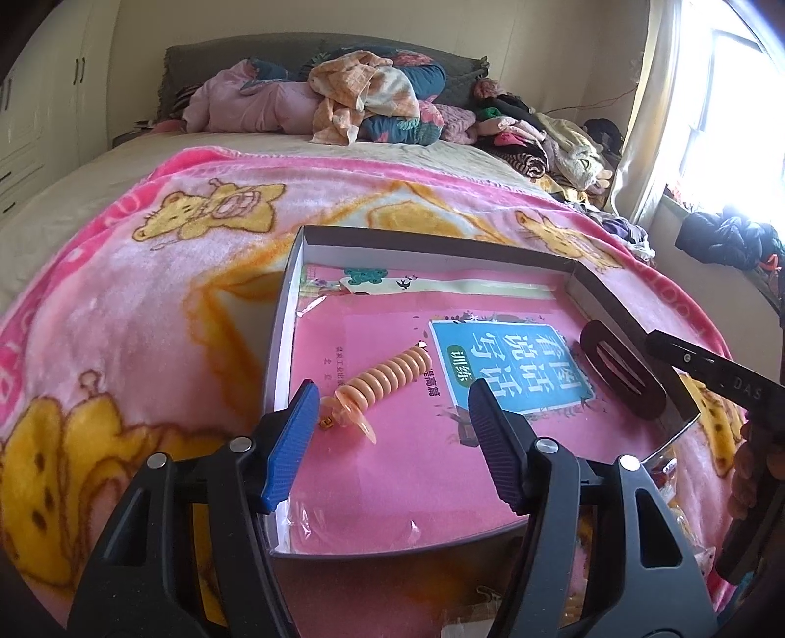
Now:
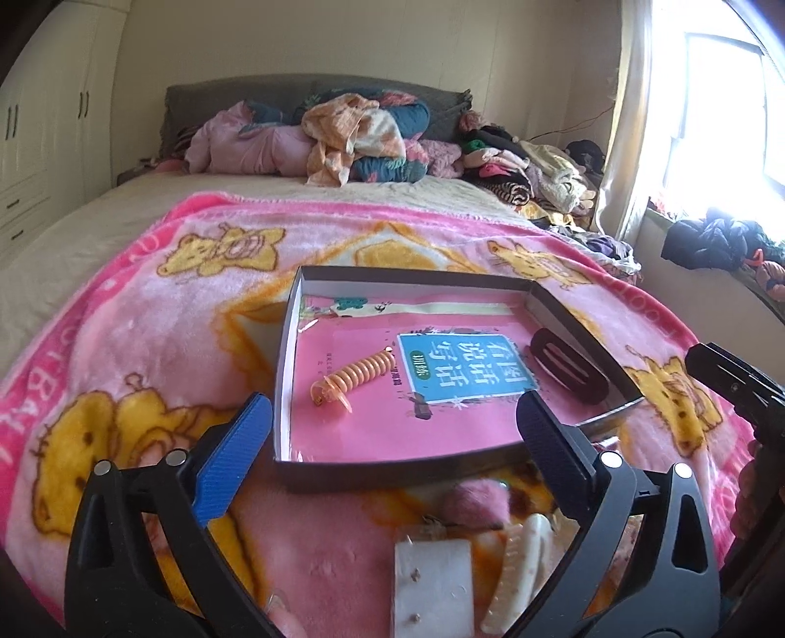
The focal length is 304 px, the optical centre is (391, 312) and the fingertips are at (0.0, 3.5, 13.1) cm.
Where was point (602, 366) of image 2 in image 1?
[656, 371]
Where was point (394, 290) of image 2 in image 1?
[420, 261]
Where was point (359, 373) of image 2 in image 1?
[384, 382]
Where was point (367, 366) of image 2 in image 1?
[394, 371]
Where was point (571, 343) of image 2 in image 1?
[623, 341]
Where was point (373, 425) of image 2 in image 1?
[403, 457]
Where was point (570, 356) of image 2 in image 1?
[623, 356]
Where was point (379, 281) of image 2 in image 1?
[401, 249]
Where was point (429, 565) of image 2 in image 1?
out of view
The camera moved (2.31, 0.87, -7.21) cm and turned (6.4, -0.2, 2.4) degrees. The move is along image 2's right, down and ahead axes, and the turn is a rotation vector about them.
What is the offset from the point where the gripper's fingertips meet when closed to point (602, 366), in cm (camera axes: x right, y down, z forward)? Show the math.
In image 1: (656, 371)
Lens distortion: too large to triangulate
Depth ≈ 25.5 cm
Right of the camera ≈ 21.8 cm
Down from the camera ≈ 5.6 cm
From the fingertips = (right, down, depth) - fingertips = (21.8, 5.6, 25.5) - (0.0, 3.5, 13.1) = (21.8, 2.1, 12.4) cm
Would the fingertips close on that exact spot? no
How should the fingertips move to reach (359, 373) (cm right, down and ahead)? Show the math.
In image 1: (384, 382)
Lens distortion: small
With the camera's turn undone = (384, 382) rotated by (-6.4, 0.2, -2.4) degrees = (389, 419)
Shift in y = 419 - 373 = 46 px
Pixels from centre = 419 - 312 = 107 px
Depth = (focal length * move down - pixels from centre * move ahead) / shift = (304 * 0.87 - 107 * (-7.21)) / 46 = (264.48 - (-771.47)) / 46 = 1035.95 / 46 = 22.5 cm
Right of the camera = (x - centre x) * depth / focal length = (359 - 391) * 22.5 / 304 = -2.4 cm
Down from the camera = (y - centre y) * depth / focal length = (373 - 312) * 22.5 / 304 = 4.5 cm
From the fingertips = (right, down, depth) - fingertips = (-2.4, 4.5, 22.5) - (0.0, 3.5, 13.1) = (-2.4, 1.0, 9.4) cm
Would the fingertips close on that exact spot? no
